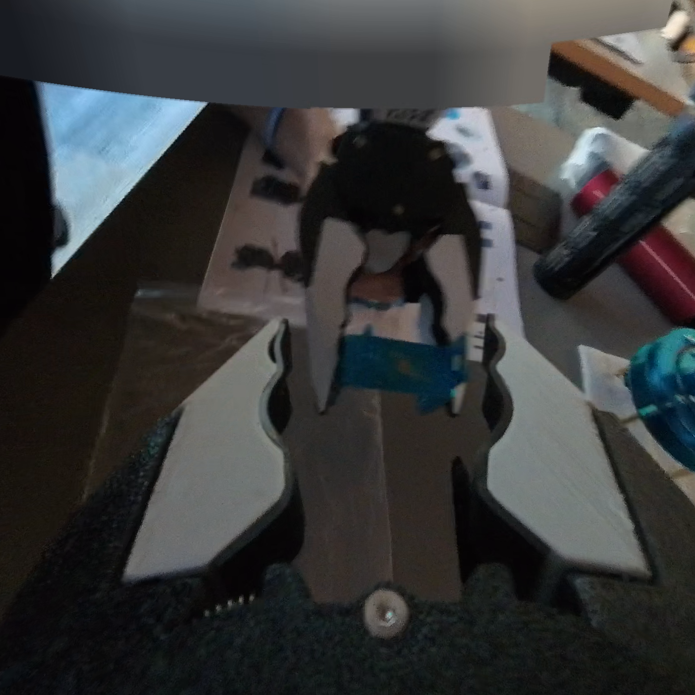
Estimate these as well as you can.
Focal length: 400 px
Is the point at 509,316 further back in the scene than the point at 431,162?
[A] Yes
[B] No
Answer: A
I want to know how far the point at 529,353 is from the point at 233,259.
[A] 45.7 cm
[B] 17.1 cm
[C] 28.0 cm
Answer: C
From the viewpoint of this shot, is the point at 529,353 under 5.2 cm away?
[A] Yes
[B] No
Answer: B
